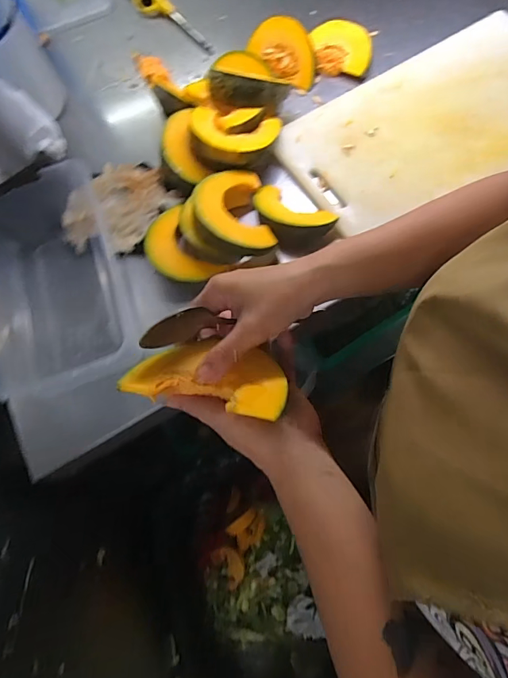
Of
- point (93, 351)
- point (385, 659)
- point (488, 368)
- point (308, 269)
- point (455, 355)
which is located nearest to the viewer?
point (488, 368)

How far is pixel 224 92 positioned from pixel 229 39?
0.242 m

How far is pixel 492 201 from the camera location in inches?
12.53

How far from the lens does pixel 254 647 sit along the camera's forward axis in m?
0.752

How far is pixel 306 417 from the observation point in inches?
14.01

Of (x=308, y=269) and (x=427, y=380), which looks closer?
(x=427, y=380)

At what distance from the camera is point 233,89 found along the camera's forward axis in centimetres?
54.3

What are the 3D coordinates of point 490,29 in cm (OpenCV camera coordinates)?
(37.2, -48.6, 59.0)

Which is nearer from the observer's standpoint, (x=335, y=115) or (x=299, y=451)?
(x=299, y=451)

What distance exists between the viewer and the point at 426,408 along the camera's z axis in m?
0.251

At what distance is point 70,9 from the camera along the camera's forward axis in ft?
2.586

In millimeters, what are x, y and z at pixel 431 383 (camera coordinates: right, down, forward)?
(110, 27, 253)

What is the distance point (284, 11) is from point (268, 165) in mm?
369

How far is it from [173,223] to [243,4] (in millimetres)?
503

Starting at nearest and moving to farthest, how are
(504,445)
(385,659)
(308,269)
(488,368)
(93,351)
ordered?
1. (504,445)
2. (488,368)
3. (385,659)
4. (308,269)
5. (93,351)

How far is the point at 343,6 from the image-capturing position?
0.686m

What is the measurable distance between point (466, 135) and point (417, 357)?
43.7 cm

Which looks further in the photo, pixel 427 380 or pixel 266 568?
pixel 266 568

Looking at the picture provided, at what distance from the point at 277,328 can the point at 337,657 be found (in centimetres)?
21.5

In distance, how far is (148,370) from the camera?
34.1cm

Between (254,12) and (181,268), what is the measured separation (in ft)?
1.770

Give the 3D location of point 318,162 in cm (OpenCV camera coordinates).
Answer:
(9.2, -24.2, 55.9)

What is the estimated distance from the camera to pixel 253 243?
0.499 meters
